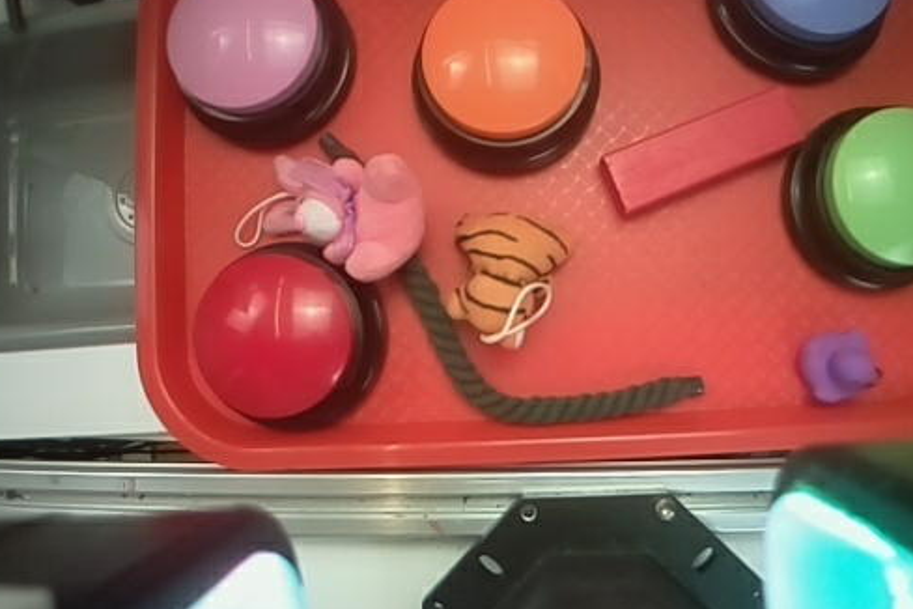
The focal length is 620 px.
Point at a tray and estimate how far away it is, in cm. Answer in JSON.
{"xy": [721, 297], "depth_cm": 29.4}
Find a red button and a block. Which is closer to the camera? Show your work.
Red button: at (279, 337), depth ≈ 25.3 cm
Block: at (701, 152), depth ≈ 28.5 cm
Compare the depths: 25.3 < 28.5
Answer: red button
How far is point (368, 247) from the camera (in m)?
0.256
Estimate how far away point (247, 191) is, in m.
0.290
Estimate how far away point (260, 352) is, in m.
0.253
